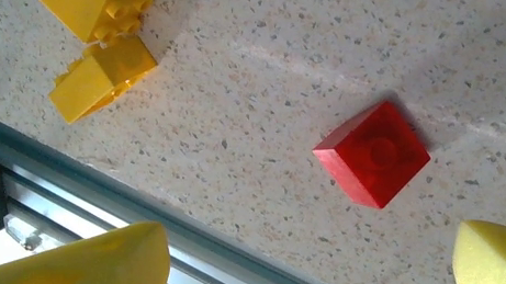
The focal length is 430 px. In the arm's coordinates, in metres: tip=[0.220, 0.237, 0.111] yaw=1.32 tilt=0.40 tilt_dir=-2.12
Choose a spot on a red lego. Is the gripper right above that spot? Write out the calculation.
Red lego: at (373, 154)
Spot straight below the gripper: (399, 87)
Error right in the image ≈ -0.005 m
Error up in the image ≈ -0.023 m
Image right, in the arm's axes = (cos(yaw), sin(yaw)) = (cos(1.32), sin(1.32)) = (0.248, 0.969)
Image up, in the arm's axes = (-sin(yaw), cos(yaw)) = (-0.969, 0.248)
Move = error right × image right + error up × image up = -0.005 × (0.248, 0.969) + (-0.023) × (-0.969, 0.248) = (0.021, -0.011) m
New position = tip + move = (0.220, 0.237) + (0.021, -0.011) = (0.241, 0.226) m
Length of the move = √(0.021² + (-0.011)²) = 0.024 m
Lined up (within 0.02 m)? 0.024 ≥ 0.02, so no
